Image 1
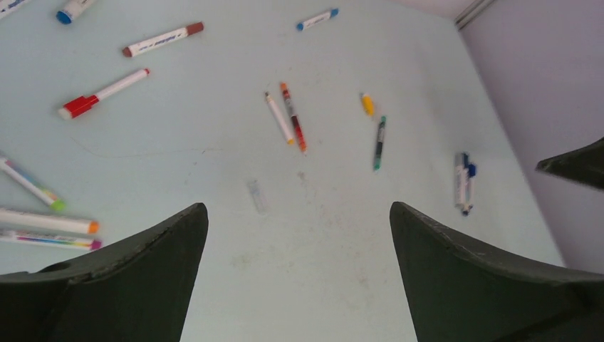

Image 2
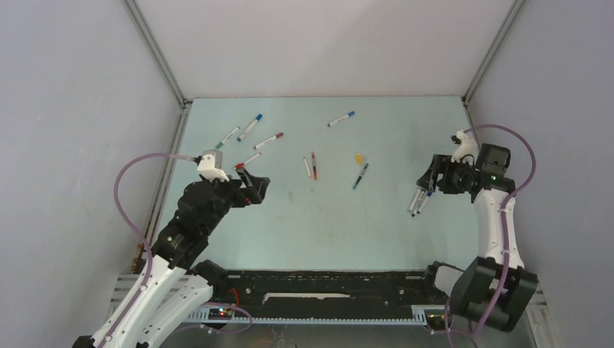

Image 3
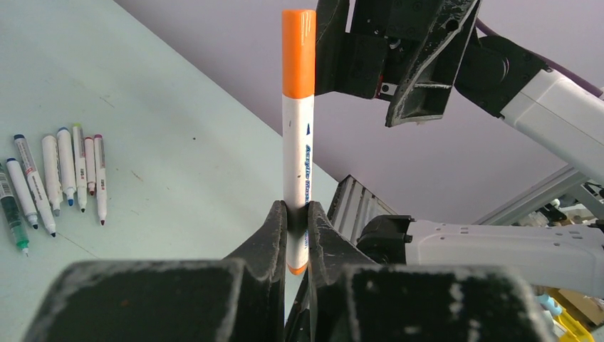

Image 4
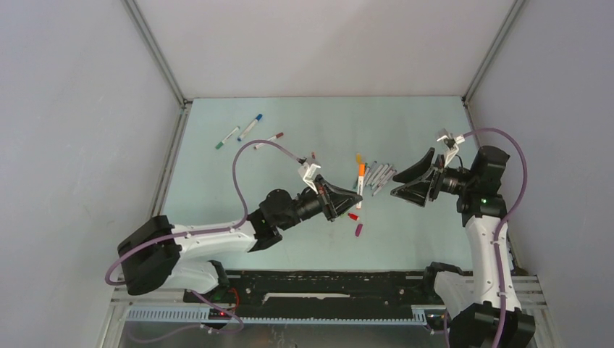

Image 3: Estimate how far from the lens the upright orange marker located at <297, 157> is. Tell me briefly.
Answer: Close to 126 millimetres.
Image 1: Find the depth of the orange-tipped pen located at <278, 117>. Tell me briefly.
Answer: Roughly 451 millimetres from the viewpoint.
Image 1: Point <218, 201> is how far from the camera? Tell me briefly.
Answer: I'd estimate 373 millimetres.
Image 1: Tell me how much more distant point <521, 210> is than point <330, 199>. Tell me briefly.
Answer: 220 millimetres more distance.
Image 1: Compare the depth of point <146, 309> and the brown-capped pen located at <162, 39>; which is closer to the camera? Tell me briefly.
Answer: Pretty sure it's point <146, 309>.
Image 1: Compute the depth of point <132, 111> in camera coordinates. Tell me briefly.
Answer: Estimated at 365 millimetres.
